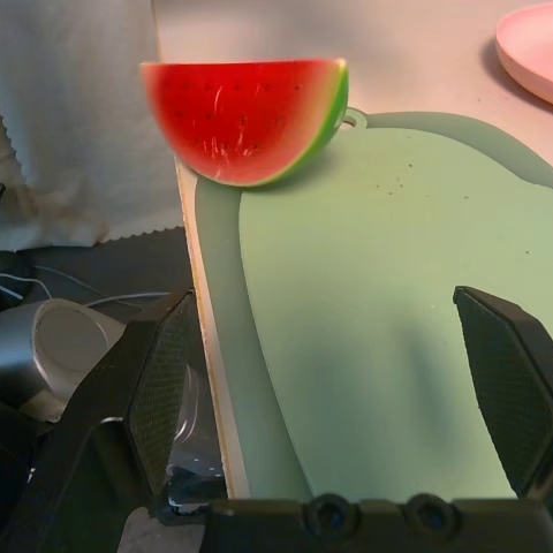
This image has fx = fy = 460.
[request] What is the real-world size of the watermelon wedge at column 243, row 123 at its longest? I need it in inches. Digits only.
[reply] 4.0
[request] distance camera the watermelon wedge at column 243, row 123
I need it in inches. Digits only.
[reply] 9.6
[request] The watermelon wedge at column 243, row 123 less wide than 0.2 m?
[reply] Yes
